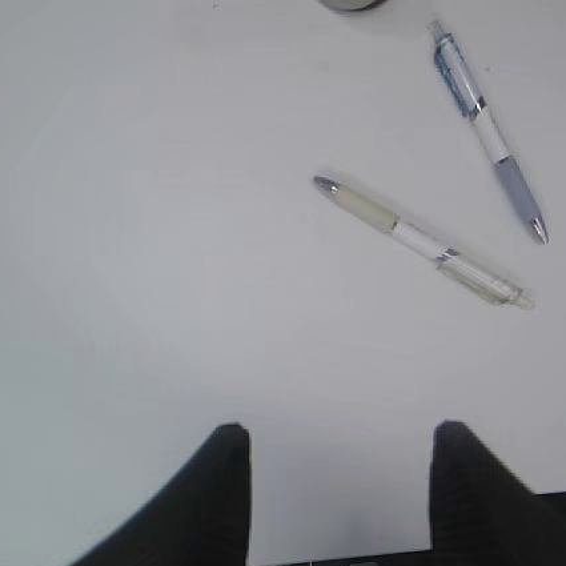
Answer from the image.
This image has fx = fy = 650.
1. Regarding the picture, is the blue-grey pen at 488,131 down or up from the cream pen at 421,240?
up
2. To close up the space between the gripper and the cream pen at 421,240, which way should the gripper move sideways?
right
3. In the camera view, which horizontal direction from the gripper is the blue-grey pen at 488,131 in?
right
